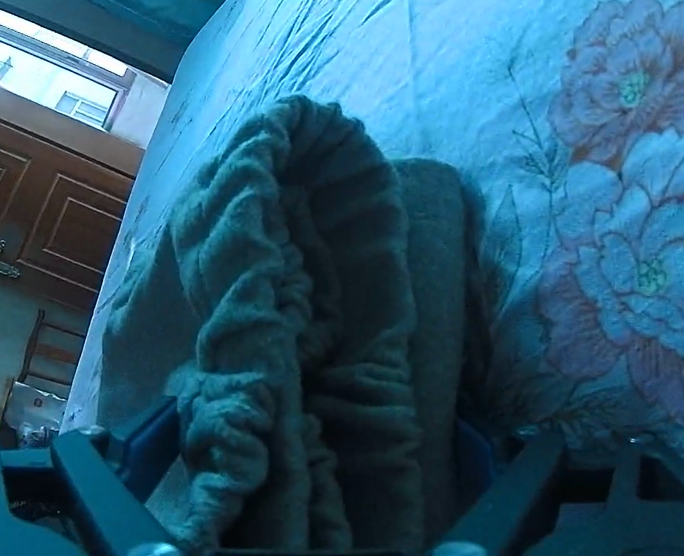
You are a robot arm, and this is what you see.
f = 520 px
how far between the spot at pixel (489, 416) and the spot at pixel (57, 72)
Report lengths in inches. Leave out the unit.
184.6
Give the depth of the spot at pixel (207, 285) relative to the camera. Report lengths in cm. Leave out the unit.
11.7
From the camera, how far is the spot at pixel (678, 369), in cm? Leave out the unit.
8.8
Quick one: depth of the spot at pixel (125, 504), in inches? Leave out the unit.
2.5
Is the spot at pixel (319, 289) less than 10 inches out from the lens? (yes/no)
yes
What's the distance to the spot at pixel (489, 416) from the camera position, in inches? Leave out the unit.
4.5
